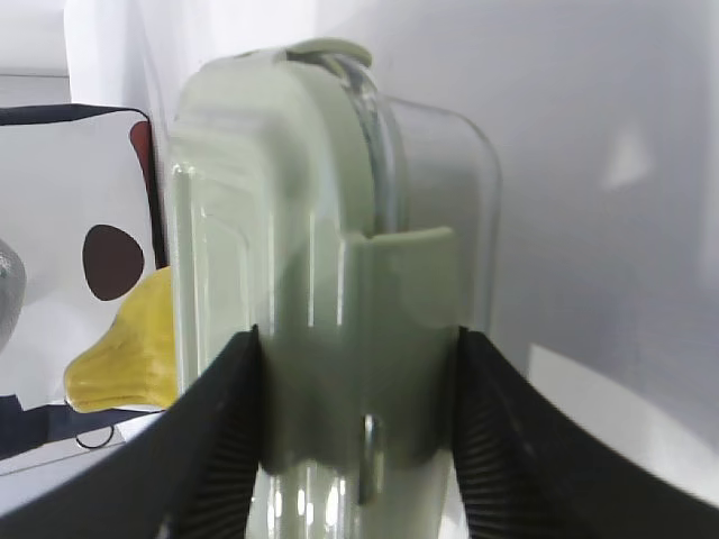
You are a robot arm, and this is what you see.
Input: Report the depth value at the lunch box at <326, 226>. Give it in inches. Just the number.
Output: 3.6
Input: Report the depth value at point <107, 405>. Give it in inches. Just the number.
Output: 10.0
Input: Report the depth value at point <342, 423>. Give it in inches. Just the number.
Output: 3.7
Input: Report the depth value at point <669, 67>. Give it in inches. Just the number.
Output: 3.7
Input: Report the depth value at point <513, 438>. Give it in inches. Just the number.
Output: 3.0
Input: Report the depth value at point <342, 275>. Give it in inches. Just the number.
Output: 3.5
